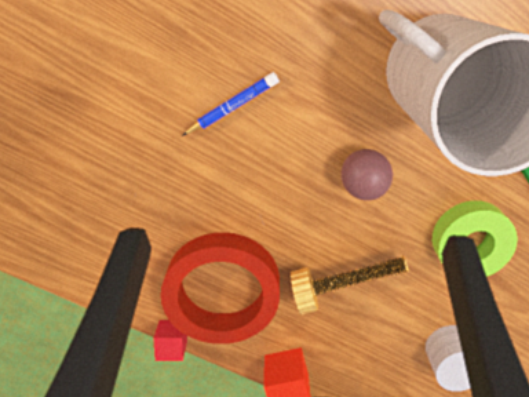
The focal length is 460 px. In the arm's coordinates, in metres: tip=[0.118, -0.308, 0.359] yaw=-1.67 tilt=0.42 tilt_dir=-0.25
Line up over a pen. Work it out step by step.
Pen: pixel (234, 102)
Going straight down, the gripper lands at: (280, 53)
Error right in the image ~ -0.035 m
Error up in the image ~ -0.038 m
Image right, in the arm's axes = (cos(yaw), sin(yaw)) = (cos(-1.67), sin(-1.67)) = (-0.099, -0.995)
Image up, in the arm's axes = (-sin(yaw), cos(yaw)) = (0.995, -0.099)
Move = error right * image right + error up * image up = -0.035 * (-0.099, -0.995) + (-0.038) * (0.995, -0.099) = (-0.034, 0.039) m
Target = tip + move = (0.118, -0.308) + (-0.034, 0.039) = (0.084, -0.269) m
Distance to move = sqrt((-0.034)**2 + 0.039**2) = 0.052 m
Lined up already (within 0.02 m)? 0.052 >= 0.02, so no
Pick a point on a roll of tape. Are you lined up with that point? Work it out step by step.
Roll of tape: pixel (475, 219)
Going straight down, the gripper lands at: (280, 53)
Error right in the image ~ 0.173 m
Error up in the image ~ -0.142 m
Image right, in the arm's axes = (cos(yaw), sin(yaw)) = (cos(-1.67), sin(-1.67)) = (-0.099, -0.995)
Image up, in the arm's axes = (-sin(yaw), cos(yaw)) = (0.995, -0.099)
Move = error right * image right + error up * image up = 0.173 * (-0.099, -0.995) + (-0.142) * (0.995, -0.099) = (-0.158, -0.158) m
Target = tip + move = (0.118, -0.308) + (-0.158, -0.158) = (-0.040, -0.466) m
Distance to move = sqrt((-0.158)**2 + (-0.158)**2) = 0.223 m
Lined up (within 0.02 m)? 0.223 >= 0.02, so no
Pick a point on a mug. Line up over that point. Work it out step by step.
Mug: pixel (484, 94)
Going straight down, the gripper lands at: (280, 53)
Error right in the image ~ 0.166 m
Error up in the image ~ -0.030 m
Image right, in the arm's axes = (cos(yaw), sin(yaw)) = (cos(-1.67), sin(-1.67)) = (-0.099, -0.995)
Image up, in the arm's axes = (-sin(yaw), cos(yaw)) = (0.995, -0.099)
Move = error right * image right + error up * image up = 0.166 * (-0.099, -0.995) + (-0.030) * (0.995, -0.099) = (-0.046, -0.162) m
Target = tip + move = (0.118, -0.308) + (-0.046, -0.162) = (0.072, -0.470) m
Distance to move = sqrt((-0.046)**2 + (-0.162)**2) = 0.168 m
Lined up already (within 0.02 m)? 0.168 >= 0.02, so no
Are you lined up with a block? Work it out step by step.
Block: pixel (168, 342)
Going straight down, the gripper lands at: (280, 53)
Error right in the image ~ -0.102 m
Error up in the image ~ -0.262 m
Image right, in the arm's axes = (cos(yaw), sin(yaw)) = (cos(-1.67), sin(-1.67)) = (-0.099, -0.995)
Image up, in the arm's axes = (-sin(yaw), cos(yaw)) = (0.995, -0.099)
Move = error right * image right + error up * image up = -0.102 * (-0.099, -0.995) + (-0.262) * (0.995, -0.099) = (-0.251, 0.127) m
Target = tip + move = (0.118, -0.308) + (-0.251, 0.127) = (-0.133, -0.181) m
Distance to move = sqrt((-0.251)**2 + 0.127**2) = 0.281 m
Lined up (within 0.02 m)? 0.281 >= 0.02, so no
